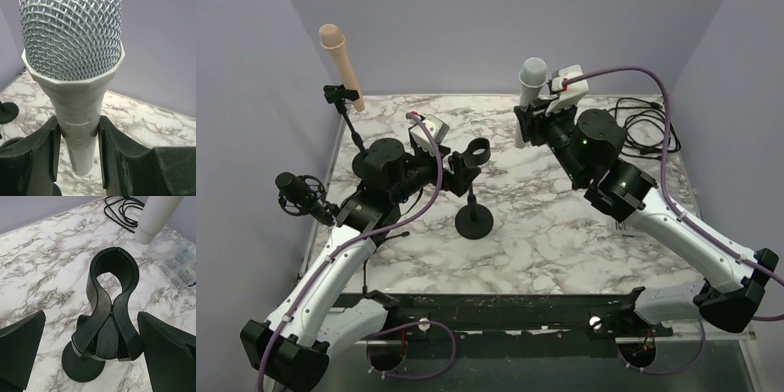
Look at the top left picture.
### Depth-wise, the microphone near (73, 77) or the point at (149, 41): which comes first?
microphone near (73, 77)

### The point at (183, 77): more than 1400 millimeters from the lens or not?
no

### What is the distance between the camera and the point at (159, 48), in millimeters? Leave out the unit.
545

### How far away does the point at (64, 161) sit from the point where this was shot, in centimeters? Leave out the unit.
53.0

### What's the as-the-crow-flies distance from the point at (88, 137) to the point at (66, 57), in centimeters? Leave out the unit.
7.7

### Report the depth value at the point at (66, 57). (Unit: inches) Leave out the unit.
2.5

